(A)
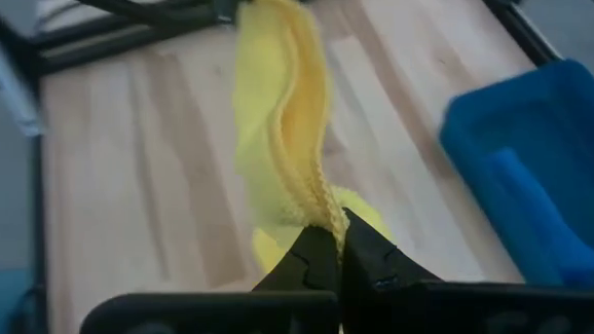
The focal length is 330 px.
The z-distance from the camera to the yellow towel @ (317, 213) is 9.8 cm.
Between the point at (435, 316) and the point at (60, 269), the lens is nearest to the point at (435, 316).
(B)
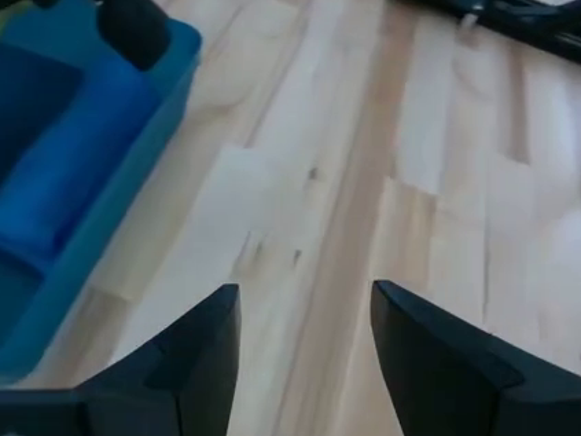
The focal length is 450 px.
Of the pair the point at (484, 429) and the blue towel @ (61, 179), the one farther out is the blue towel @ (61, 179).
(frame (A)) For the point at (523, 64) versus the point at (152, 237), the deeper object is the point at (523, 64).
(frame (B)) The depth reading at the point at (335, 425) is 25.3 cm.
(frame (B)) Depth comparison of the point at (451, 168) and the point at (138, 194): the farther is the point at (451, 168).
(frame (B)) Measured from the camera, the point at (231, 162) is 34.1 cm away.
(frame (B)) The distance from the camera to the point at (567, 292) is 35.6 cm.
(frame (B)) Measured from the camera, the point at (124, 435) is 4.0 cm away.
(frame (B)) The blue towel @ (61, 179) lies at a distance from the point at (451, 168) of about 31.4 cm.
